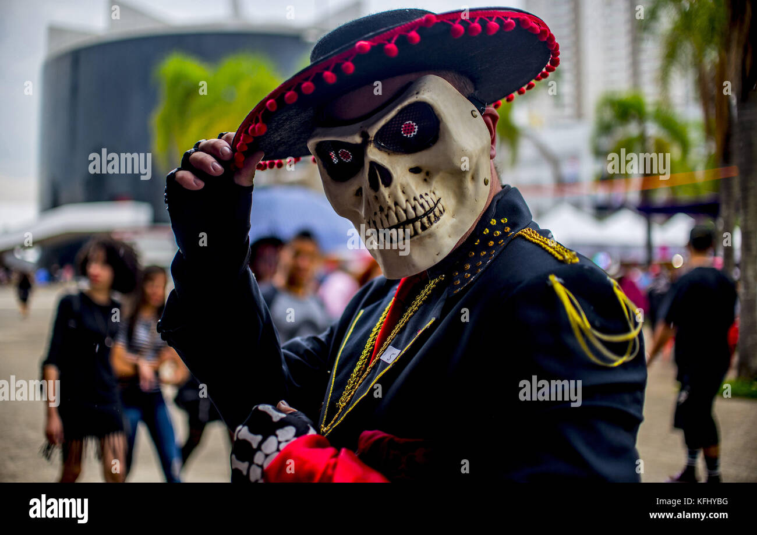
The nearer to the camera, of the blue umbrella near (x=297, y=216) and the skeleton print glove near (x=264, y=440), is the skeleton print glove.
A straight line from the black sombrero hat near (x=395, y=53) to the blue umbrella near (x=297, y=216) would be 310.8 centimeters long.
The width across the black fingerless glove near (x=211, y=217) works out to 10.2 centimeters.
